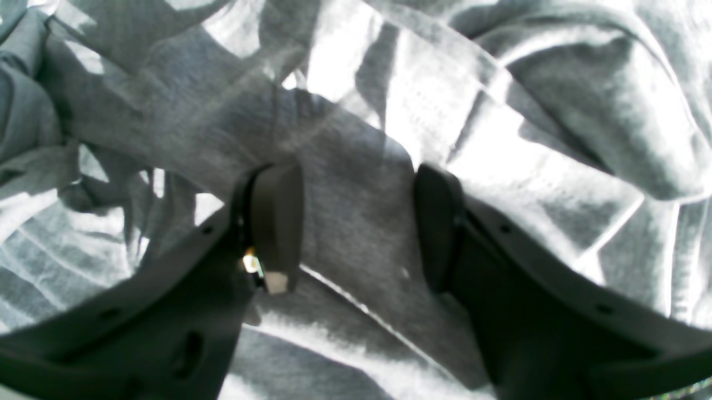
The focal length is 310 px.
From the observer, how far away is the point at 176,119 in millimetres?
112

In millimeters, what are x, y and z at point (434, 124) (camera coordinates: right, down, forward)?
(27, -26, 105)

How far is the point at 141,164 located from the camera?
11.7 cm

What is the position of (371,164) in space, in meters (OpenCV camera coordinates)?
(0.005, -0.013, 0.109)

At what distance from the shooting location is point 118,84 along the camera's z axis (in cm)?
11.9

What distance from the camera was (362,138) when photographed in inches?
4.24

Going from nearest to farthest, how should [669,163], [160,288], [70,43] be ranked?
[160,288] → [669,163] → [70,43]

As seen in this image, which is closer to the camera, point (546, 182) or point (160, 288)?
point (160, 288)

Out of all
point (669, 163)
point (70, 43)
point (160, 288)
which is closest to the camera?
point (160, 288)

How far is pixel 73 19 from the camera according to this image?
13.7 centimetres

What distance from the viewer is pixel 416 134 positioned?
0.347 ft

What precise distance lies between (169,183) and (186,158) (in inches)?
0.50

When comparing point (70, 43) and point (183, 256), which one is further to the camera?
point (70, 43)

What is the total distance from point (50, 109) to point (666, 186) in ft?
0.79

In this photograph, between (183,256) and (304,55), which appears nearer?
(183,256)

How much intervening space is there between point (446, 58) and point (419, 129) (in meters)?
0.03

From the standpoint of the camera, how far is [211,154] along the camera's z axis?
0.369 ft

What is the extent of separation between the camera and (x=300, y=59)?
12.5 cm

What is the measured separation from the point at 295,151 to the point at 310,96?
0.03m

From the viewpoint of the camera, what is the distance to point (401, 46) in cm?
11.9

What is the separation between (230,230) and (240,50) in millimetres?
88

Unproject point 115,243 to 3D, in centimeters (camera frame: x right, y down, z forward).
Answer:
(-9.4, 1.7, 11.8)

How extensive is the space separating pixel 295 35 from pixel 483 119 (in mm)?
83
